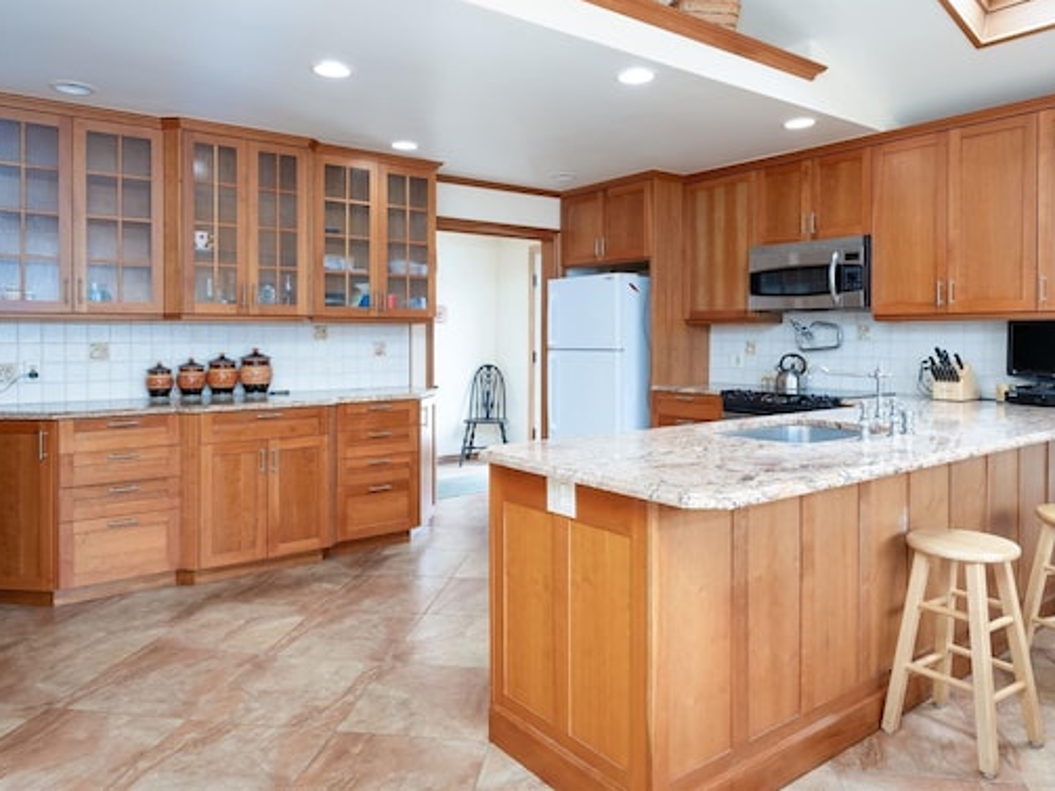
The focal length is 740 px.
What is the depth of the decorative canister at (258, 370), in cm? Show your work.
Edge pixels: (256, 347), (255, 394)
Physical span ≈ 26.8 cm
Apparent span = sqrt((256 - 255)^2 + (394 - 347)^2) = 47 px
Depth = focal length * physical span / apparent span = 740 * 26.8 / 47 = 422.0 cm
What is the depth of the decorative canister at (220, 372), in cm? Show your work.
Edge pixels: (222, 353), (222, 395)
Physical span ≈ 22.8 cm
Apparent span = 395 - 353 = 42 px
Depth = focal length * physical span / apparent span = 740 * 22.8 / 42 = 401.7 cm
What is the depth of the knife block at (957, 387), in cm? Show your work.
Edge pixels: (930, 385), (978, 385)
Physical span ≈ 24.4 cm
Apparent span = 978 - 930 = 48 px
Depth = focal length * physical span / apparent span = 740 * 24.4 / 48 = 376.2 cm
